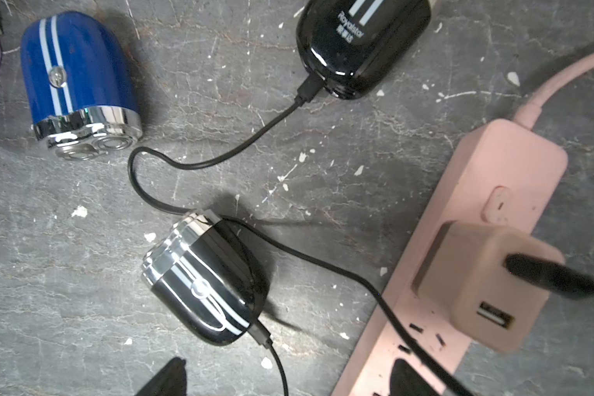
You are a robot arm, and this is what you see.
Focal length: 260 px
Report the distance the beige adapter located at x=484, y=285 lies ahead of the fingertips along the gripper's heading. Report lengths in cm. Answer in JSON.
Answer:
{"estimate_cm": 1.2}
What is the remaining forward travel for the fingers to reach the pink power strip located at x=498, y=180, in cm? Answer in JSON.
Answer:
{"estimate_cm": 6.8}
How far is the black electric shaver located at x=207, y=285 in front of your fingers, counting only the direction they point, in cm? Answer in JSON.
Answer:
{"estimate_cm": 5.0}
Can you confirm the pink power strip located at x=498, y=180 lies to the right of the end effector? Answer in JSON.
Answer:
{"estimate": true}
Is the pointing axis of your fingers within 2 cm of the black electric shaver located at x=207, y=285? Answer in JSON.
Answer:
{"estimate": false}
